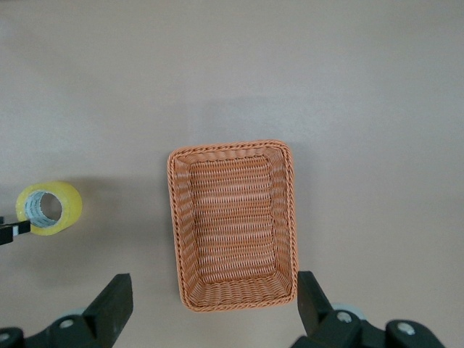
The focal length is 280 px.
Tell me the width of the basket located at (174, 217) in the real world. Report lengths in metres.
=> 0.243
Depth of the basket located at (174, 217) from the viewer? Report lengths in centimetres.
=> 55.2
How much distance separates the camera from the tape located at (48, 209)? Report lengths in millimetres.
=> 614
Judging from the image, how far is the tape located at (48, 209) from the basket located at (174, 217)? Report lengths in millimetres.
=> 298
